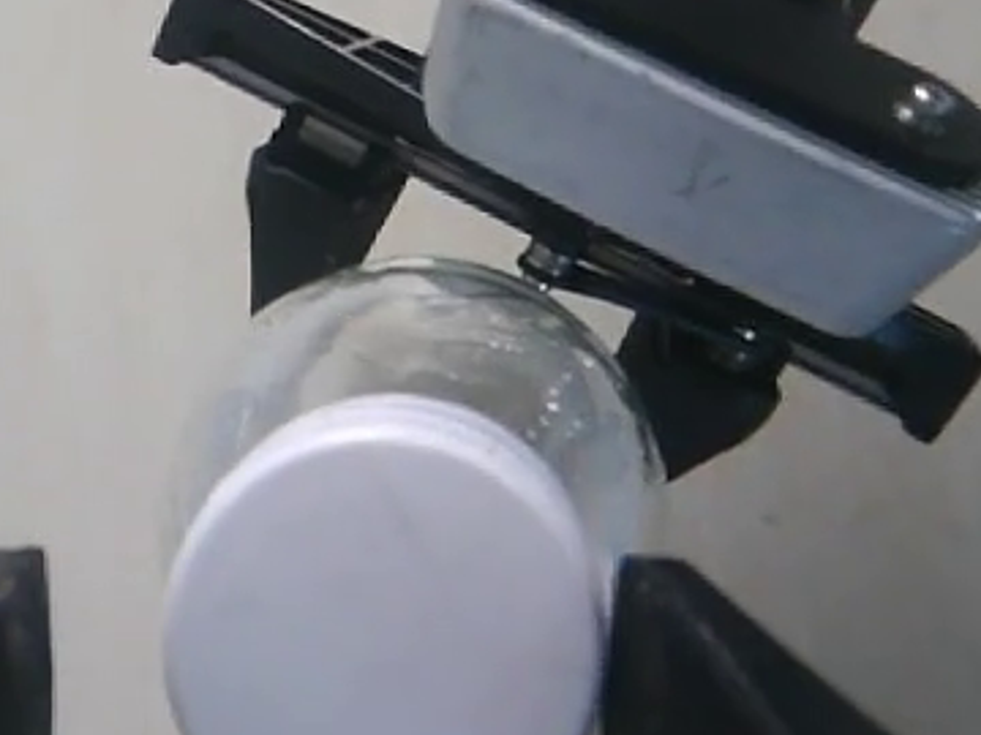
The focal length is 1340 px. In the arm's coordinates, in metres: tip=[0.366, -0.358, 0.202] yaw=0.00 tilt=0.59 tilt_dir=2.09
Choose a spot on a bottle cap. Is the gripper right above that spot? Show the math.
Bottle cap: pixel (382, 657)
Spot straight below the gripper: (345, 653)
Error right in the image ≈ 0.004 m
Error up in the image ≈ 0.000 m
Image right, in the arm's axes = (cos(yaw), sin(yaw)) = (cos(0.00), sin(0.00)) = (1.000, 0.000)
Image up, in the arm's axes = (-sin(yaw), cos(yaw)) = (0.000, 1.000)
Move = error right * image right + error up * image up = 0.004 * (1.000, 0.000) + 0.000 * (0.000, 1.000) = (0.004, 0.000) m
New position = tip + move = (0.366, -0.358) + (0.004, 0.000) = (0.370, -0.358) m
Distance to move = sqrt(0.004^2 + 0.000^2) = 0.004 m
Lined up (within 0.02 m)? 0.004 < 0.02, so yes
